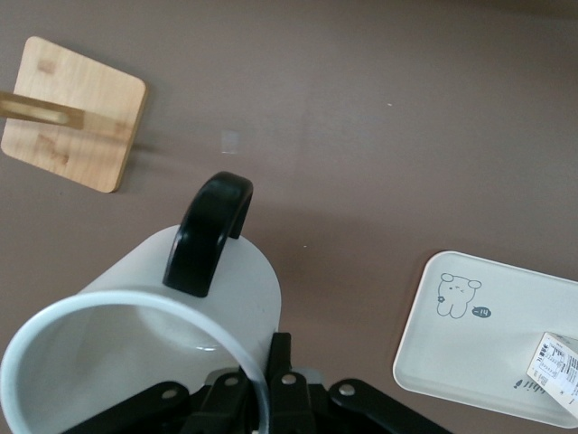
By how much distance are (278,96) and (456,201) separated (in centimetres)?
27.8

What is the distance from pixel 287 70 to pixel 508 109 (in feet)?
0.957

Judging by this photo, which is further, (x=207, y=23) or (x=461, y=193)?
(x=461, y=193)

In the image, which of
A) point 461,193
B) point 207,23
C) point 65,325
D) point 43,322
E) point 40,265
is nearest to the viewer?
point 43,322

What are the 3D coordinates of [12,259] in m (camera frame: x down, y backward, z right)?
(0.055, -0.505, -0.407)

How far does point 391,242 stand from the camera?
48.7cm

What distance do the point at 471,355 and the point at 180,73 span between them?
1.871 ft

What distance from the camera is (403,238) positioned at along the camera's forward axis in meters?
0.485

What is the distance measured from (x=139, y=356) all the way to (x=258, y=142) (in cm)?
33.8

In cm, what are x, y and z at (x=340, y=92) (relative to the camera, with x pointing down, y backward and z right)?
(-16.7, -45.4, 6.4)

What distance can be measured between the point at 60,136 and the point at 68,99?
0.051 meters

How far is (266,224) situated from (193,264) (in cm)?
37.0

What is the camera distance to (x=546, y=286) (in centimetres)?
49.1

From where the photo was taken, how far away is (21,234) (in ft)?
1.636

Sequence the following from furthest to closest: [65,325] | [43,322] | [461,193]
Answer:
[461,193] > [65,325] > [43,322]

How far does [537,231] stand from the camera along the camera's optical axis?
47.9cm

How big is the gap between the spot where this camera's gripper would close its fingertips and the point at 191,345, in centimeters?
6.6

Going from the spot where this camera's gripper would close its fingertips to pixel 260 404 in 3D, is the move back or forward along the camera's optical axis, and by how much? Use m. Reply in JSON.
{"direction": "back", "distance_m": 0.042}

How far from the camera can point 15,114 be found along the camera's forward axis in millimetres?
348

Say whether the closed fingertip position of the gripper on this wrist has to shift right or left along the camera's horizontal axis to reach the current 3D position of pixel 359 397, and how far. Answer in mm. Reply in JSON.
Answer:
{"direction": "right", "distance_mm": 31}

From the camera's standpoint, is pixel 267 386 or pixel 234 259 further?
pixel 234 259

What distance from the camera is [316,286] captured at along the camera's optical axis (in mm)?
501

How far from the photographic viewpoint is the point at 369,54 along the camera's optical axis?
1.460 ft

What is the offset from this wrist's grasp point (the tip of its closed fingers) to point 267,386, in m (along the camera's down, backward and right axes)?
(-0.004, 0.041, 0.002)

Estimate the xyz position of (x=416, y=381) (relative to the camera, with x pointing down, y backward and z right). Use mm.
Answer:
(239, -518, 186)

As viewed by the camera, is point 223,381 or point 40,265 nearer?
point 223,381

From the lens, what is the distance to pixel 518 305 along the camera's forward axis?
0.497m
